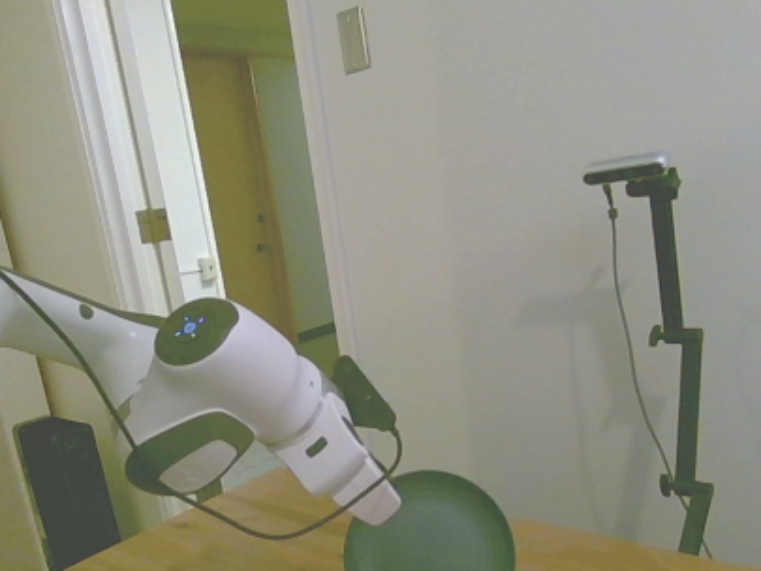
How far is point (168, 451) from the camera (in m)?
0.591
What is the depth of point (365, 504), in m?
0.675
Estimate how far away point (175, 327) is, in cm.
58.5
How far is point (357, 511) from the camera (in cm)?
67.7
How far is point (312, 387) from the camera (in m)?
0.651
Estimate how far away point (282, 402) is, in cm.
62.2
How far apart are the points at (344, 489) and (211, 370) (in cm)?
17.2
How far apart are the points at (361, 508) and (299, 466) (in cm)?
7.1
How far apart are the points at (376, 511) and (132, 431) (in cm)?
23.2
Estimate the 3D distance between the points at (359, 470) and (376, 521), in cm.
6.4
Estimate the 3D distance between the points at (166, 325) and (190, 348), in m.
0.043
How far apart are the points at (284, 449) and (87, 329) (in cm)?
19.9
